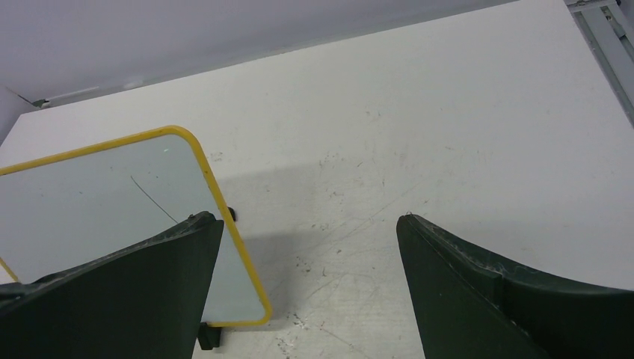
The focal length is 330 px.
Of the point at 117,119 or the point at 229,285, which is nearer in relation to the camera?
the point at 229,285

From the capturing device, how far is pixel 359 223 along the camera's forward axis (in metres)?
0.373

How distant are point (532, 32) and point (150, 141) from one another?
48.9 centimetres

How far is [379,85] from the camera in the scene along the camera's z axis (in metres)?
0.469

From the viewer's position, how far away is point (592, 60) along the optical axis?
0.386 meters

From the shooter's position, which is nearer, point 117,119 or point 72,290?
point 72,290

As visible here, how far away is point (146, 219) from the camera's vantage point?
0.290 m

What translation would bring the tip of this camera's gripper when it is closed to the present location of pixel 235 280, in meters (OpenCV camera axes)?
(-0.071, 0.077, 0.153)

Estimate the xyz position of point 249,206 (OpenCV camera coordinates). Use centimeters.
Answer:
(-8.7, 3.7, 43.2)

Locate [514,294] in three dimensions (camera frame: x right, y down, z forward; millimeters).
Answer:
(40, 23, 64)

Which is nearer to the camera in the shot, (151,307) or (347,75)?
(151,307)

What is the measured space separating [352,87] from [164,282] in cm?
43.7

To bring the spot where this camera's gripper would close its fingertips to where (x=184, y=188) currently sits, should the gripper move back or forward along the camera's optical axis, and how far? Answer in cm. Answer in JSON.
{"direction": "forward", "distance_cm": 11.7}

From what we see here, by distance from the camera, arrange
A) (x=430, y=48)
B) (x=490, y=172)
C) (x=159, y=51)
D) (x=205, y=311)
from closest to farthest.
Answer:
(x=205, y=311) → (x=490, y=172) → (x=430, y=48) → (x=159, y=51)

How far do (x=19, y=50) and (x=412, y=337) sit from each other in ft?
2.937

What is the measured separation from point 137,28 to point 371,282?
24.01 inches

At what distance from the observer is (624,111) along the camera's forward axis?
1.137ft

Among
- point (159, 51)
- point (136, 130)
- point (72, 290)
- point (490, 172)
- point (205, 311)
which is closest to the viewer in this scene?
point (72, 290)

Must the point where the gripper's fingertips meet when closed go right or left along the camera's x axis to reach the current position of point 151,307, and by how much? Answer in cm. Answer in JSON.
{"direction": "left", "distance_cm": 4.0}

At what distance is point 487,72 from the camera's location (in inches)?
16.69

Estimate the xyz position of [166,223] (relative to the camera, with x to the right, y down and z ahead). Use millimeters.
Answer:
(-132, 39, 288)

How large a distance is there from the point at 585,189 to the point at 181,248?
1.240 feet

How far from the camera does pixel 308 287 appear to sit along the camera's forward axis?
0.354 metres

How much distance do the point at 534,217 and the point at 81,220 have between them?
441 mm

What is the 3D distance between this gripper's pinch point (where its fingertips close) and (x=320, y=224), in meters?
0.241

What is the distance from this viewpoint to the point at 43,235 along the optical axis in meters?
0.321

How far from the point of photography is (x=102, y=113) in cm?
66.5
